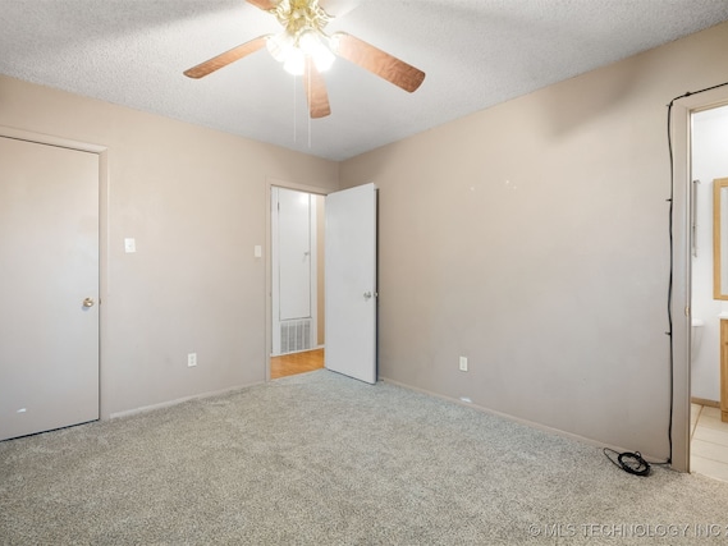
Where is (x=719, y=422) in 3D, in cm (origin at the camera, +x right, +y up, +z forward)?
(271, -114, 284)

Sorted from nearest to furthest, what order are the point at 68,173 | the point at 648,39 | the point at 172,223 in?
the point at 648,39 < the point at 68,173 < the point at 172,223

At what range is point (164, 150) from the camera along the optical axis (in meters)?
3.00

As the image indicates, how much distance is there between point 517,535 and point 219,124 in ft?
11.5

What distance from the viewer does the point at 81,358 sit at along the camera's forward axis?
8.55ft

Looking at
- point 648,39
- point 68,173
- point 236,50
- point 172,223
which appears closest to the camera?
point 236,50

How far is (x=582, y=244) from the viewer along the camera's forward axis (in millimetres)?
2443

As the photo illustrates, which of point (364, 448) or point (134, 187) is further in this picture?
point (134, 187)

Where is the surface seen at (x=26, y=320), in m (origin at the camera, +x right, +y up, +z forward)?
(-2.31, -0.32, 2.39)

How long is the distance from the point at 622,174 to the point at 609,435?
1.64 meters

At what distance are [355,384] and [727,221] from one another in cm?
354

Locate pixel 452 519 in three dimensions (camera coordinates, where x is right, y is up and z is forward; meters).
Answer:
(0.40, -1.13, 1.66)

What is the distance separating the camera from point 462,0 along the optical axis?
5.65 ft

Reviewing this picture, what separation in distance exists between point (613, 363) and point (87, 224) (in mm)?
3768

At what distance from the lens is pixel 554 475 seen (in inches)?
80.3

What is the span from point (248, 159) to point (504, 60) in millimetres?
2370

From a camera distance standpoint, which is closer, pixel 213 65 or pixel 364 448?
pixel 213 65

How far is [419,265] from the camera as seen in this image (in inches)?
134

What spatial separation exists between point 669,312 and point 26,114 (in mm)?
4274

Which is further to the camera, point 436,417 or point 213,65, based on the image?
point 436,417

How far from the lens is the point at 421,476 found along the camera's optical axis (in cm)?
201

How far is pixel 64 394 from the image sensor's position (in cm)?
254

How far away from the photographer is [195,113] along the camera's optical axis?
9.62 feet
